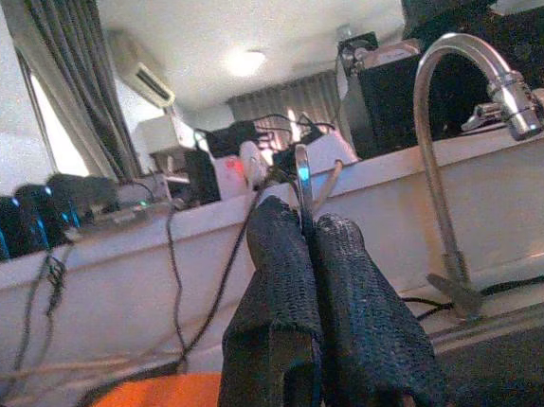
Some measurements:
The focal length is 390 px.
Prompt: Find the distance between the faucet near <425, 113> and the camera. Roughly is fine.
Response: 0.46 meters

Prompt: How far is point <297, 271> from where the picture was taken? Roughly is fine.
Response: 0.07 meters

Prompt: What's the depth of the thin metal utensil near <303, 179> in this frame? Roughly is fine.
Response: 0.10 meters

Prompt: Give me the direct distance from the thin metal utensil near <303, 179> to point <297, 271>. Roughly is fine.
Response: 0.04 meters

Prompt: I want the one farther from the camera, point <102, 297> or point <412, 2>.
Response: Point <412, 2>

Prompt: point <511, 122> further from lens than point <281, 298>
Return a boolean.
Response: True

